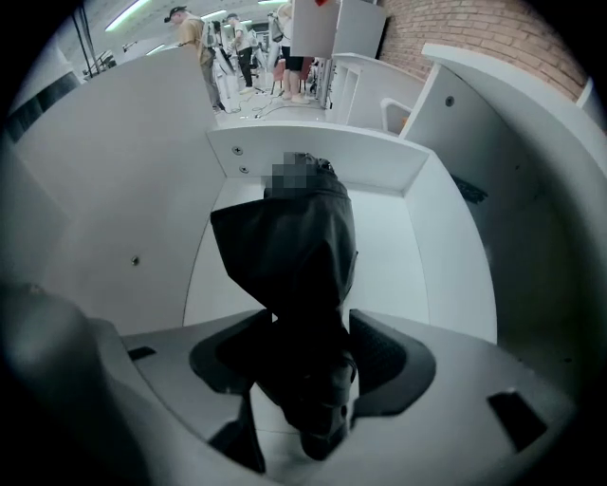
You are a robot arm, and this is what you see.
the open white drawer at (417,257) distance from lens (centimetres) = 15.1
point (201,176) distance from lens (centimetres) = 14.4
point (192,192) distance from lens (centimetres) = 13.3
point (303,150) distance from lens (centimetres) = 14.6
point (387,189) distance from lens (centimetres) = 18.3
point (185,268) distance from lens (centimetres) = 13.2
